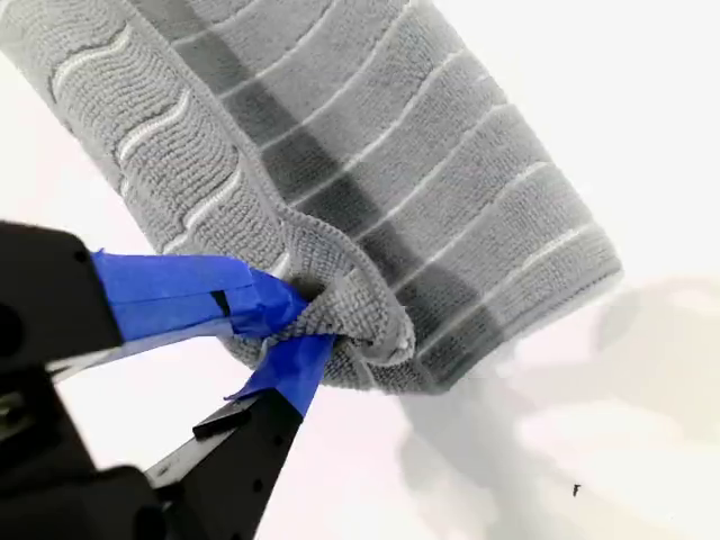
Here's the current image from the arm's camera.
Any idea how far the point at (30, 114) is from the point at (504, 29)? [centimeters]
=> approx. 27.7 centimeters
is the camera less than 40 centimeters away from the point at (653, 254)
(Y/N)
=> Y
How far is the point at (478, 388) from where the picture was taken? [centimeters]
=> approx. 19.8 centimeters
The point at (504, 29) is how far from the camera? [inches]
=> approx. 7.1 inches
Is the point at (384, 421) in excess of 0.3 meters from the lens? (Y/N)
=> N
